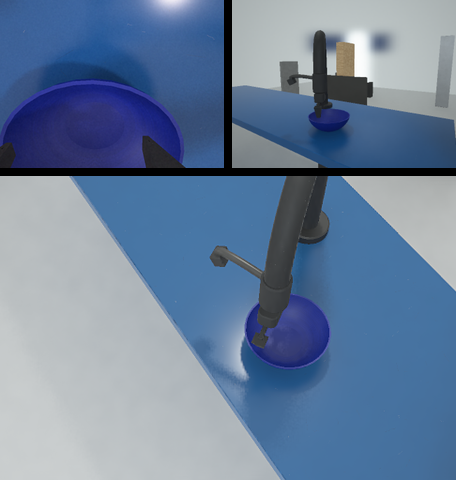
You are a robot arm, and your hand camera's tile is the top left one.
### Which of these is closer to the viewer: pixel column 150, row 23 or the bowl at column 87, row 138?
Pixel column 150, row 23.

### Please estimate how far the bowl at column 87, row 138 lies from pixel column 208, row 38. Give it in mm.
161 millimetres.

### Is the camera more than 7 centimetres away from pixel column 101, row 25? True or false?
True.

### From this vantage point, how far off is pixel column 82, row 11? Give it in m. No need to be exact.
0.16 metres.

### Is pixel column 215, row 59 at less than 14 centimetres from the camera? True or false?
False.

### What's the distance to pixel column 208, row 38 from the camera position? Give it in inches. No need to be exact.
7 inches.

